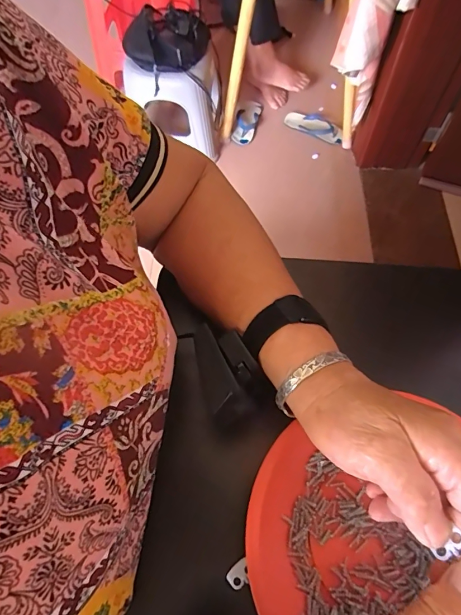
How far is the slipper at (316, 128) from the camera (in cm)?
157.1
